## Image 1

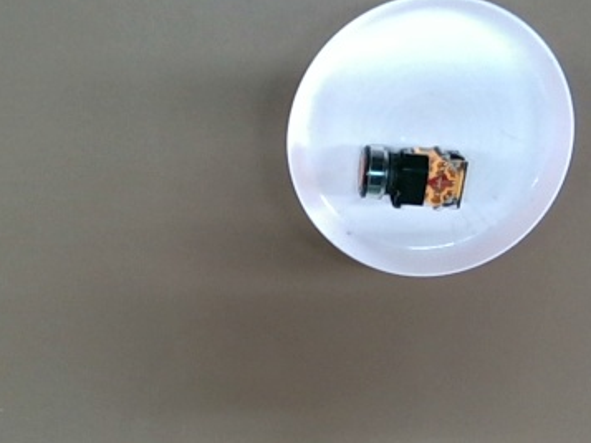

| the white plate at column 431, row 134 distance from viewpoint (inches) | 16.8 |
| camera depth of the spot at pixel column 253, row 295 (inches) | 18.7 |
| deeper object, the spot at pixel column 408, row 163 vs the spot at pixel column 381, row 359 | spot at pixel column 381, row 359 |
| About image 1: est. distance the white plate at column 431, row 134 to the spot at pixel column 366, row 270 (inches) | 4.2 |
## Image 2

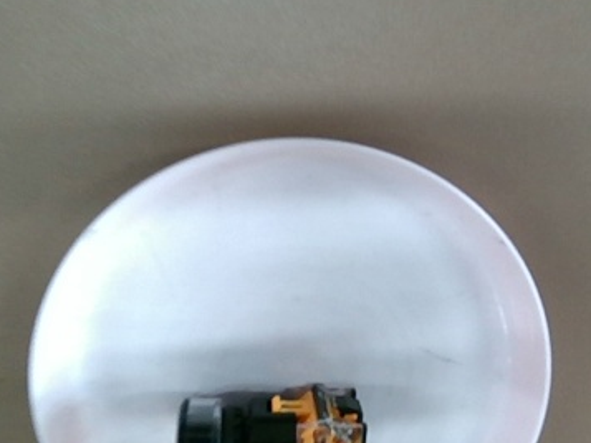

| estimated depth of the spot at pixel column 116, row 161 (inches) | 8.9 |
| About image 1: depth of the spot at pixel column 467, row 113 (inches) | 16.5 |
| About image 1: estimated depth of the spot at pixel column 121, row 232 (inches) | 18.2 |
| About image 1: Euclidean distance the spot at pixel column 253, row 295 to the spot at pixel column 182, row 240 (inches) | 2.6 |
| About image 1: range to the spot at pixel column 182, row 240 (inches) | 18.2 |
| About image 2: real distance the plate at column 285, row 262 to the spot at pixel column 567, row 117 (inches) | 4.5 |
